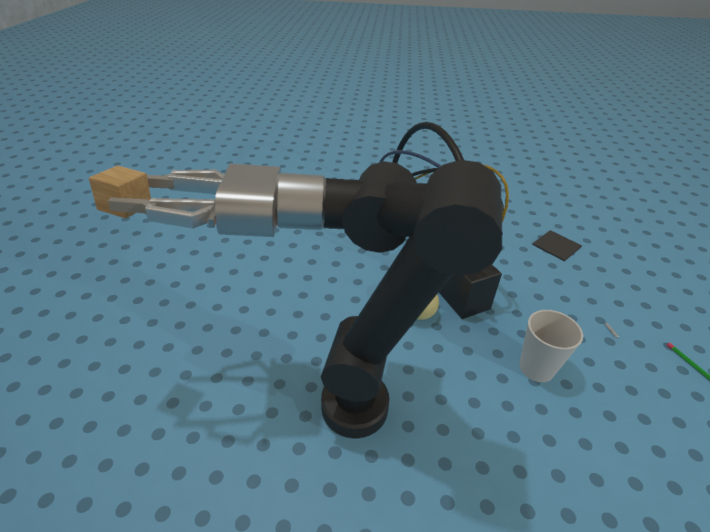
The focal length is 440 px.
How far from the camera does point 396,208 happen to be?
46.7 centimetres

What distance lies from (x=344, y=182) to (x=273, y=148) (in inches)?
36.26

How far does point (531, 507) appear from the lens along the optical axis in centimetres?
58.2

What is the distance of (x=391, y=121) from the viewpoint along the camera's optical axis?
1552mm

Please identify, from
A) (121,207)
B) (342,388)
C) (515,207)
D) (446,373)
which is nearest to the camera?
(121,207)

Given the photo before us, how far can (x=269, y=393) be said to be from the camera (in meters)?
0.704

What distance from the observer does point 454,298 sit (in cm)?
84.1

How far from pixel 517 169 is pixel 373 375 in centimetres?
97.0

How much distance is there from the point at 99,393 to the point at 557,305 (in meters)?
0.828

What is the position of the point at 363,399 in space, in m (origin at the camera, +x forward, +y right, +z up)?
(0.591, 0.011, -0.179)

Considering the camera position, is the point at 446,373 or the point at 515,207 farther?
the point at 515,207

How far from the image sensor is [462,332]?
2.662 feet

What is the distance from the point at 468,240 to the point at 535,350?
38.0cm

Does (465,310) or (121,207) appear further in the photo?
(465,310)

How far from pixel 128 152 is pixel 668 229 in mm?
1480

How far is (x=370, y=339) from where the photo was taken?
1.742 ft

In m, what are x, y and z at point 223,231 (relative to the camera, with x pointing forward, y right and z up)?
(0.491, -0.146, 0.038)

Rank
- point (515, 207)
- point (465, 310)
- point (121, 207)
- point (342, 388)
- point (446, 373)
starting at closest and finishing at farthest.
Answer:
1. point (121, 207)
2. point (342, 388)
3. point (446, 373)
4. point (465, 310)
5. point (515, 207)

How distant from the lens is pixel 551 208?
1143 millimetres

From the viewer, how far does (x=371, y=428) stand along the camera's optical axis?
63.9cm

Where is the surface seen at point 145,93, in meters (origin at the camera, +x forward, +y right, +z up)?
(1.695, -0.799, 0.659)

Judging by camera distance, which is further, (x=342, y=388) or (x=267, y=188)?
(x=342, y=388)

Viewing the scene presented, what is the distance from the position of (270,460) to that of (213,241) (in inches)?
21.28
